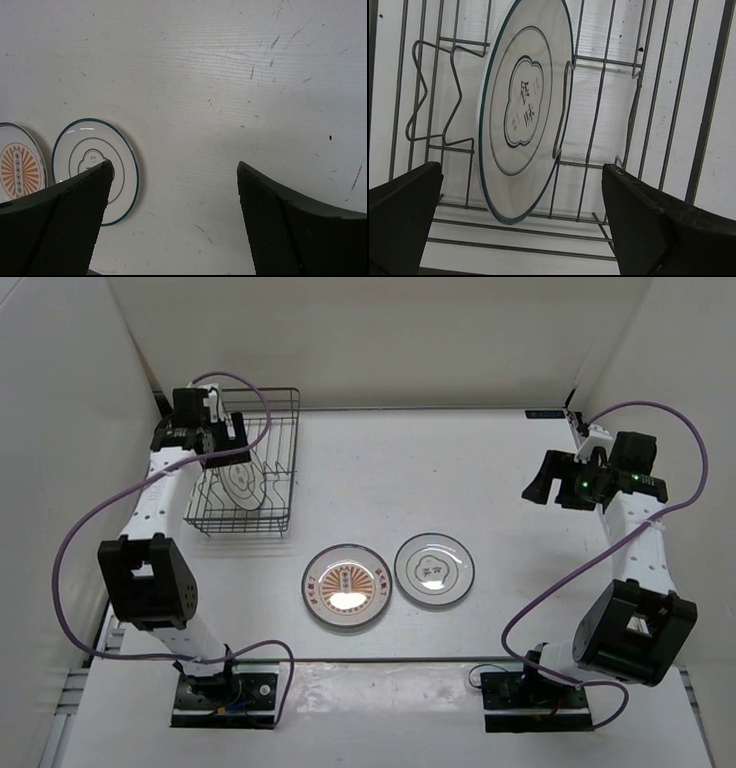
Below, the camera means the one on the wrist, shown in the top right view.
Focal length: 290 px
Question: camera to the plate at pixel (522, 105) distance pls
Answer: 22.4 cm

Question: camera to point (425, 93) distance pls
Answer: 30.2 cm

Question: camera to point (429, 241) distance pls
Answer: 32.2 cm

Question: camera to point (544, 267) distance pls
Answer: 34.4 cm

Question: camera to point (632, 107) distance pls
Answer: 32.9 cm

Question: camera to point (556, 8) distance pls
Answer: 22.4 cm

